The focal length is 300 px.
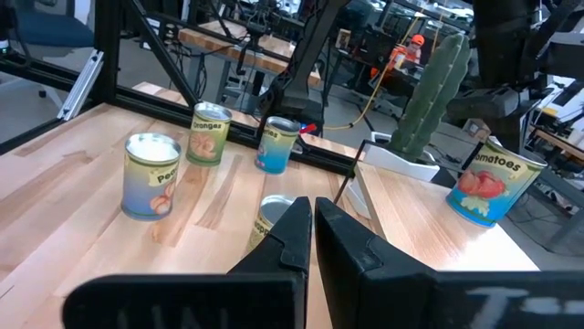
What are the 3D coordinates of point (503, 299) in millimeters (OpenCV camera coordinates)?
(26, 16, 36)

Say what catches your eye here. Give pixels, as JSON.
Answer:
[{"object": "can", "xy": [270, 219]}]

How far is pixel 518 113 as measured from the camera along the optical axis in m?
0.324

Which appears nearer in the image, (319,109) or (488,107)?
(488,107)

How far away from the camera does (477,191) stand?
14.31 inches

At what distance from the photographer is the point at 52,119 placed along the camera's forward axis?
0.520m

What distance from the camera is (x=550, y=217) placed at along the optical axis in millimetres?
3010

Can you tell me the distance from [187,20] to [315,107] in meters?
1.061

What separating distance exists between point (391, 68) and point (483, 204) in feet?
11.940

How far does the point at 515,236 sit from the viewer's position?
8.242ft

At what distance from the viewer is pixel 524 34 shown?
0.969ft

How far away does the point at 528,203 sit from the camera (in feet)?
10.698

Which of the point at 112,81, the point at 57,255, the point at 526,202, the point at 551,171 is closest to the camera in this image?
the point at 57,255

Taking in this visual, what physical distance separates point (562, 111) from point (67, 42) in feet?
15.275

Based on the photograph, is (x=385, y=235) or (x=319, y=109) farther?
(x=319, y=109)

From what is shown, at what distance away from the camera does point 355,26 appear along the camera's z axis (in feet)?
14.197

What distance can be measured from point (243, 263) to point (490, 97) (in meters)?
0.314

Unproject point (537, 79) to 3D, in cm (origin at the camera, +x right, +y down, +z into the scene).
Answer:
(26.1, -9.0, 31.2)
